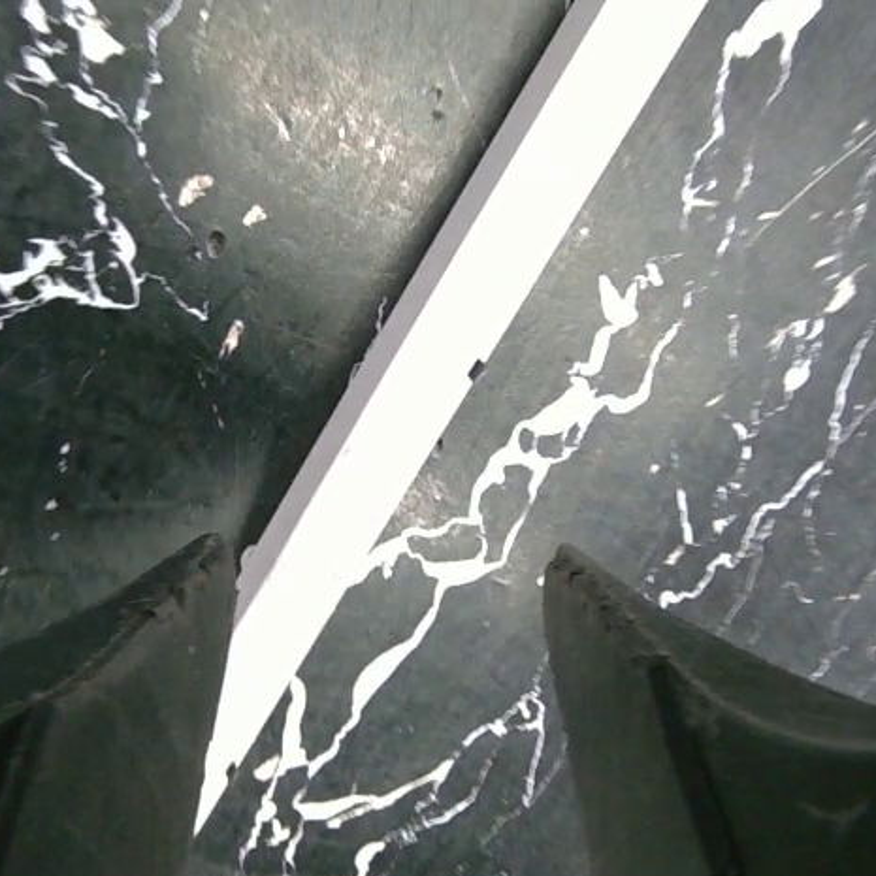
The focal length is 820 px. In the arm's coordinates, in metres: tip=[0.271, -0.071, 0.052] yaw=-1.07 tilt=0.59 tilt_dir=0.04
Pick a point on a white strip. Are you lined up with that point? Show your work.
White strip: pixel (616, 42)
Where the gripper would land: (345, 489)
Offset right in the image ≈ 0.055 m
Offset up in the image ≈ 0.091 m
Image right, in the arm's axes = (cos(yaw), sin(yaw)) = (cos(-1.07), sin(-1.07)) = (0.480, -0.877)
Image up, in the arm's axes = (-sin(yaw), cos(yaw)) = (0.877, 0.480)
Move = offset right × image right + offset up × image up = 0.055 × (0.480, -0.877) + 0.091 × (0.877, 0.480) = (0.106, -0.005) m
New position = tip + move = (0.271, -0.071) + (0.106, -0.005) = (0.377, -0.076) m
Distance to move = √(0.106² + (-0.005)²) = 0.106 m
Lined up (within 0.02 m)? 0.106 ≥ 0.02, so no
